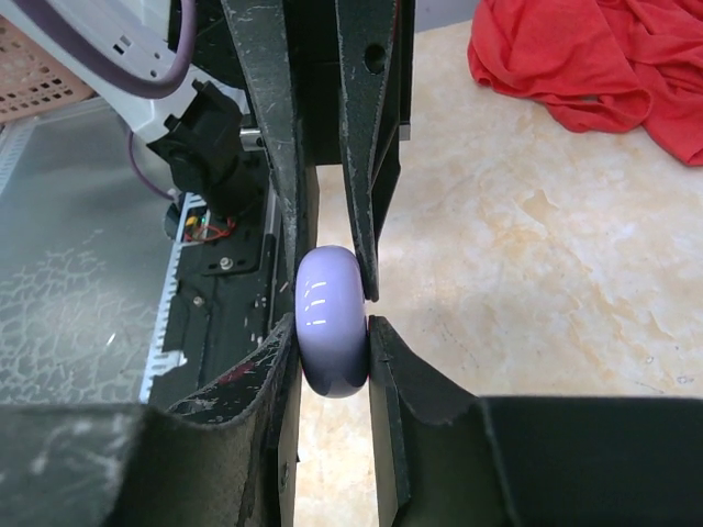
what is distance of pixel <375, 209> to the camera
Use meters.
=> 0.177 m
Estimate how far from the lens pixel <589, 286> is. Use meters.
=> 0.372 m
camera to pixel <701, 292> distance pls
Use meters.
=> 0.346 m
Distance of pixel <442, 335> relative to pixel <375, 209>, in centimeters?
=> 23.6 cm
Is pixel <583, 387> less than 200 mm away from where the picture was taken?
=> no
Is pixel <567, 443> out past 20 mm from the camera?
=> yes
